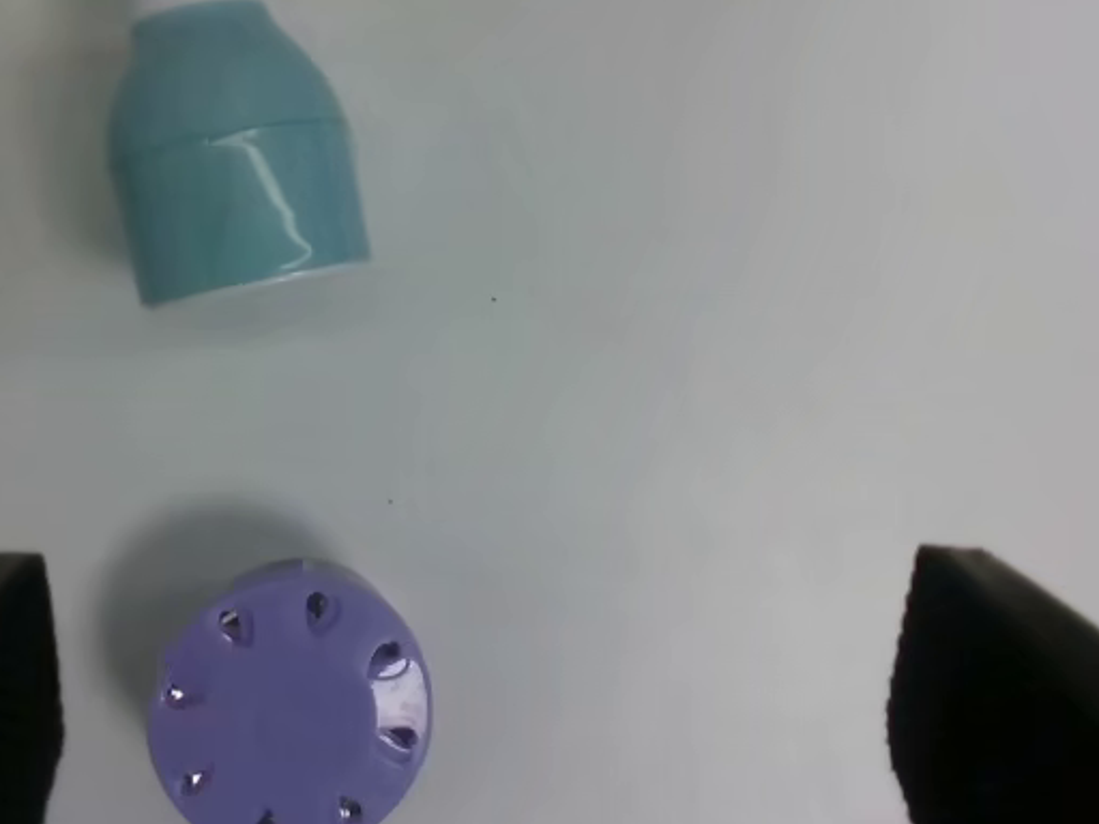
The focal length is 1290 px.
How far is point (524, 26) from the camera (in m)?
0.405
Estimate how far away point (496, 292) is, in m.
0.404
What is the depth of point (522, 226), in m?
0.405
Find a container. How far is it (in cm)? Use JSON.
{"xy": [292, 709], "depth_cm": 34.8}
